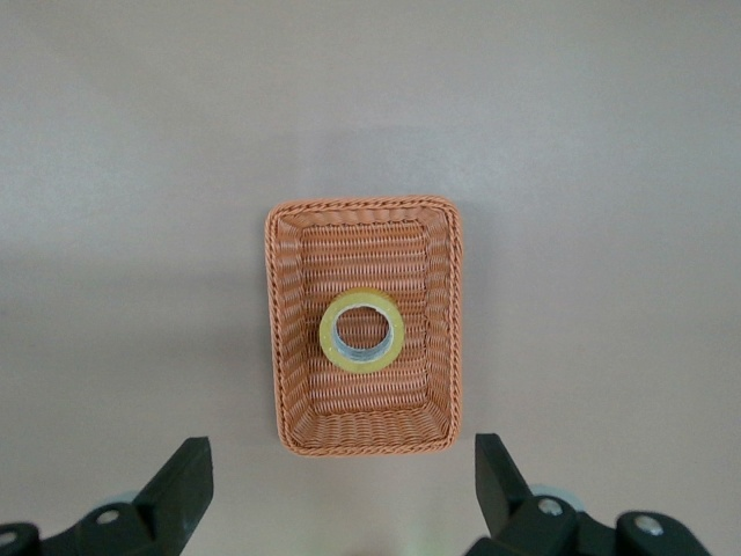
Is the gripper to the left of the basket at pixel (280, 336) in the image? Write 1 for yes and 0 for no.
0

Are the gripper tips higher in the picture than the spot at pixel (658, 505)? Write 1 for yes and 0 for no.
1

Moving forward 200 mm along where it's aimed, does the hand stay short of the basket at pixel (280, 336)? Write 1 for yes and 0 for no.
1

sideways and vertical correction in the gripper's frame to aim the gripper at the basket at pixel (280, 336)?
left by 105 mm / down by 62 mm

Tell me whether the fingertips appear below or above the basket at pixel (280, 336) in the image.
below

